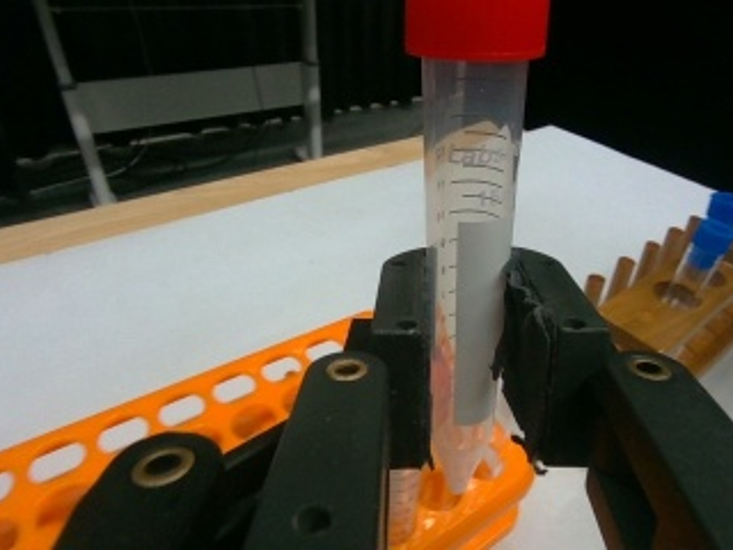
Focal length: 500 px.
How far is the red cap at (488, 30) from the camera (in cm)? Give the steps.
Actual span ≈ 2.0 cm
Edges: (406, 30), (546, 30)
Apparent span = 546 - 406 = 140 px
Depth = focal length × actual span / apparent span = 500 × 2.0 / 140 = 7.1 cm
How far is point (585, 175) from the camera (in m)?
0.568
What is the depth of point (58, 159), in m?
1.850
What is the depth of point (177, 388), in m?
0.217
